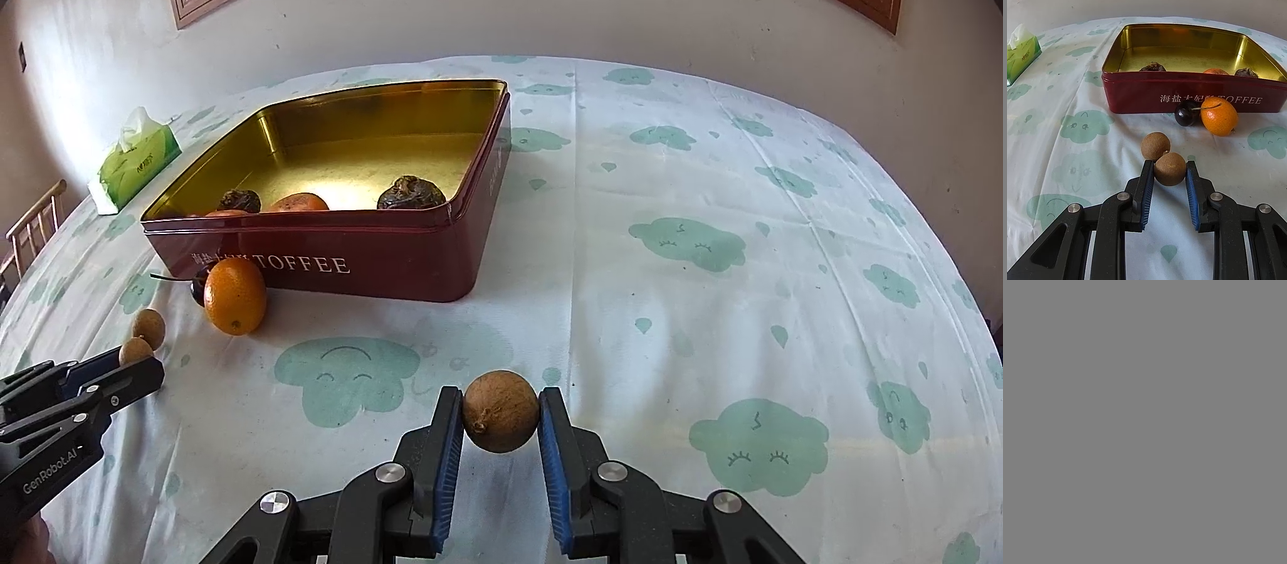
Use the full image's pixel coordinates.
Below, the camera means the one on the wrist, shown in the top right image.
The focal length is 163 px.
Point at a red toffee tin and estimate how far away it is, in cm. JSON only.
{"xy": [1141, 91], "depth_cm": 15.5}
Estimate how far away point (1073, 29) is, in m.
0.401
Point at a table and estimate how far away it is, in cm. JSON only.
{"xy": [1035, 144], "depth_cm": 13.7}
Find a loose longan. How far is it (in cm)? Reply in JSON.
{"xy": [1155, 146], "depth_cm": 12.2}
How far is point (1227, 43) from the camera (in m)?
0.288
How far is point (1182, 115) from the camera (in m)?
0.153
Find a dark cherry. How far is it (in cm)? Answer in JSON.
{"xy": [1186, 117], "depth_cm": 15.3}
